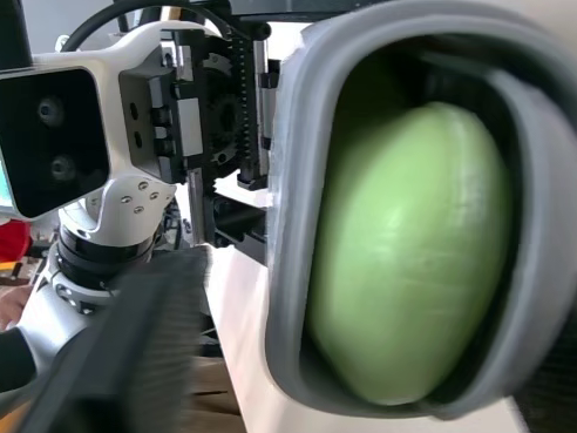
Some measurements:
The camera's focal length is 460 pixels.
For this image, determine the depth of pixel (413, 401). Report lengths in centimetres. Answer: 7 centimetres, roughly.
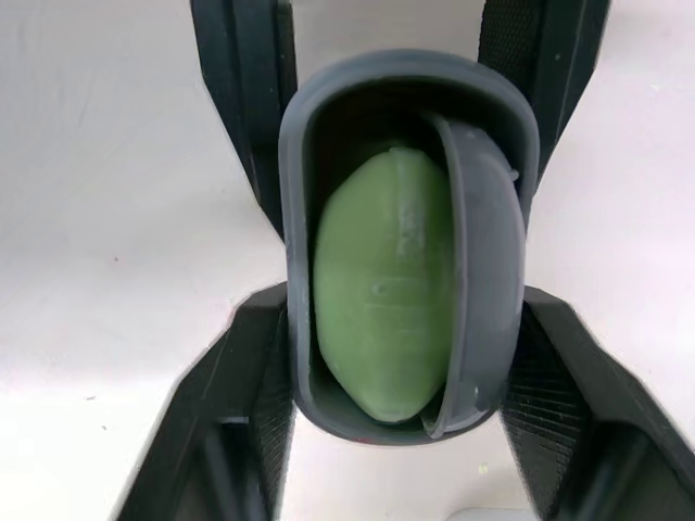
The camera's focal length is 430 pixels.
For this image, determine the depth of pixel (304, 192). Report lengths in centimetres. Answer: 7 centimetres, roughly.
